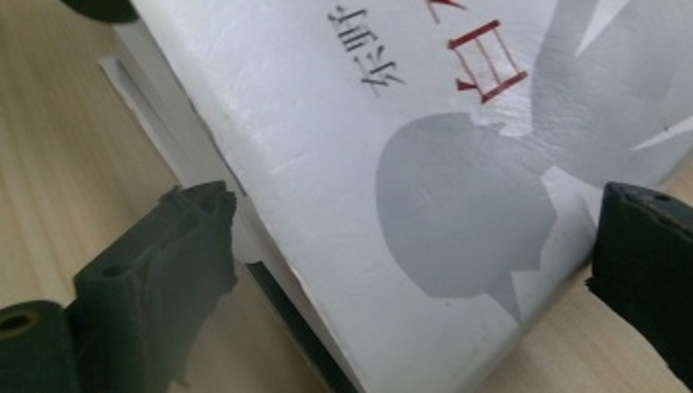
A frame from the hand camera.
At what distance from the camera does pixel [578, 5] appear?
It's 9.3 centimeters away.

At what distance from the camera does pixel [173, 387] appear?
It's 11.1 centimeters away.

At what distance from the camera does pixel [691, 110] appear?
It's 10.2 centimeters away.

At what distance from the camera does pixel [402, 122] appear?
It's 7.9 centimeters away.

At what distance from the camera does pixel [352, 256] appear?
It's 7.5 centimeters away.

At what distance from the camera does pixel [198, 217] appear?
It's 7.8 centimeters away.

